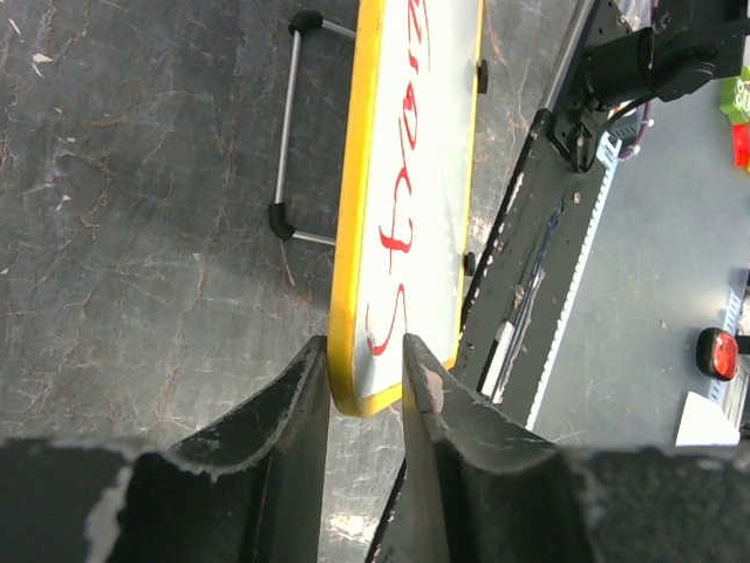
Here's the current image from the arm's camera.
Q: does the tool need to go right to center on the red word at (395, 233)
A: Yes
Q: Along the approach direction, how far is the red word at (395, 233) past the fingertips? (Unit: millimeters) Tell me briefly.
A: 38 mm from the fingertips.
